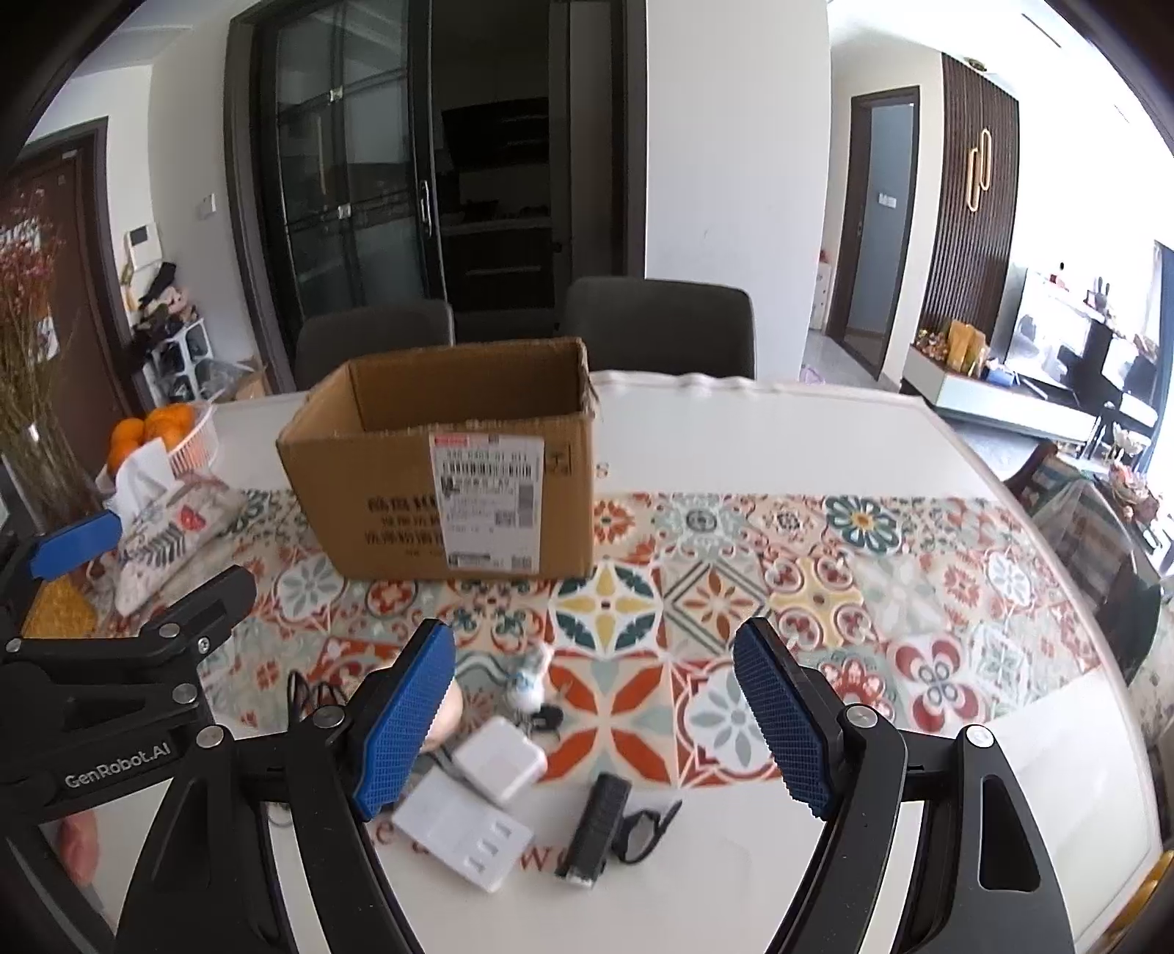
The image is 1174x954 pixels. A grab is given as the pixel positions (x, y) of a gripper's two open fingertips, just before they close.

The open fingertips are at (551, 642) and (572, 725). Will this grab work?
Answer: No

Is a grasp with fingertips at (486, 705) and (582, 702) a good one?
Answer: Yes

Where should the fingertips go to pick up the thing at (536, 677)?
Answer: [[491, 698], [566, 687]]

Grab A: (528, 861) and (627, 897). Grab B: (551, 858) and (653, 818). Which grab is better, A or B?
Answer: A

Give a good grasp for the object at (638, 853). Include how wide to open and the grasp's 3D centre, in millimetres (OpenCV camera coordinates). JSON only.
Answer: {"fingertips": [[562, 820], [674, 856]], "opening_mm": 69, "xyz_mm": [14, 192, 209]}

